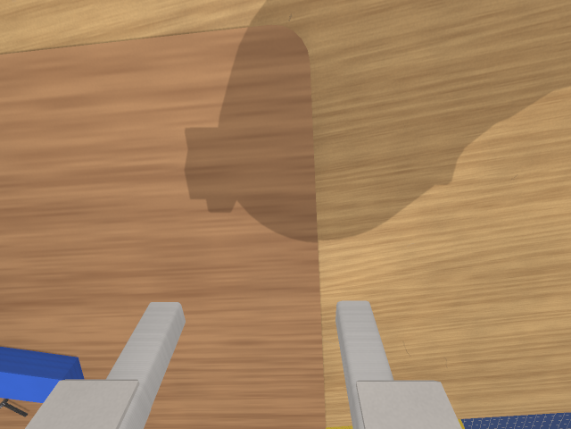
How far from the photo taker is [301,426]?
0.255 metres

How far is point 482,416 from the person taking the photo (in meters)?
0.240

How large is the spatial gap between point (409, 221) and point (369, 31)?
0.300 feet

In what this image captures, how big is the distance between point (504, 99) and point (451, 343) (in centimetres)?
15.8

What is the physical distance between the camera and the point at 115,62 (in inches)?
4.78

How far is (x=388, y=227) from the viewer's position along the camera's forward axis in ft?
0.515

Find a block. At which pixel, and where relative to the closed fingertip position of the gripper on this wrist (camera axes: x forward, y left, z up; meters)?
[34, 374], offset (0.096, 0.166, -0.076)

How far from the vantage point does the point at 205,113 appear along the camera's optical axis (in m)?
0.130

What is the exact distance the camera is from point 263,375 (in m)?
0.221

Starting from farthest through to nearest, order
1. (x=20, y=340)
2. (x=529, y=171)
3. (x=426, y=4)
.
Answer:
(x=20, y=340) > (x=529, y=171) > (x=426, y=4)

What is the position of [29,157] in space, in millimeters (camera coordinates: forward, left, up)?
(143, 126, 28)

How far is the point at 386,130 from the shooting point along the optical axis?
0.132 meters

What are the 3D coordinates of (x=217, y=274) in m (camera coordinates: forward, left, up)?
(0.175, 0.041, -0.036)

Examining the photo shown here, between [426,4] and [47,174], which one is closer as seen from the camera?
[426,4]

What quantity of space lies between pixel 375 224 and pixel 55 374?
0.242 metres

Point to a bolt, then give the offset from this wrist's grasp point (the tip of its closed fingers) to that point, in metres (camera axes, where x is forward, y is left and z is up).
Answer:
(12, 407), offset (0.143, 0.225, -0.131)

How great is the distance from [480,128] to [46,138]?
20.1 centimetres

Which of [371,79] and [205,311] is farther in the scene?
[205,311]

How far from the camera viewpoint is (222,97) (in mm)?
127
